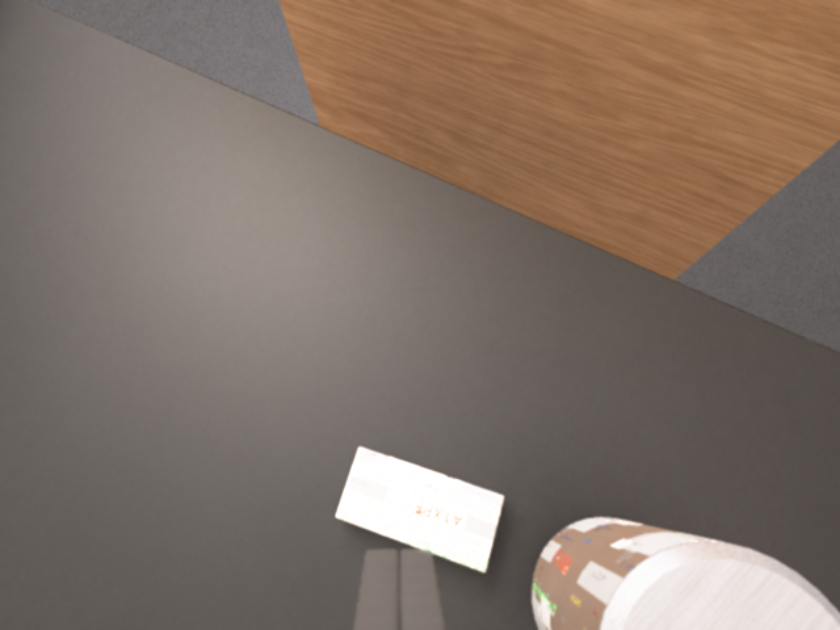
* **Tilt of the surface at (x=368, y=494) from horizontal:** 0°
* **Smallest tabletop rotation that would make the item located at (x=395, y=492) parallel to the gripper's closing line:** 18°
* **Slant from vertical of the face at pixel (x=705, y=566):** 88°
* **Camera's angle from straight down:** 18°
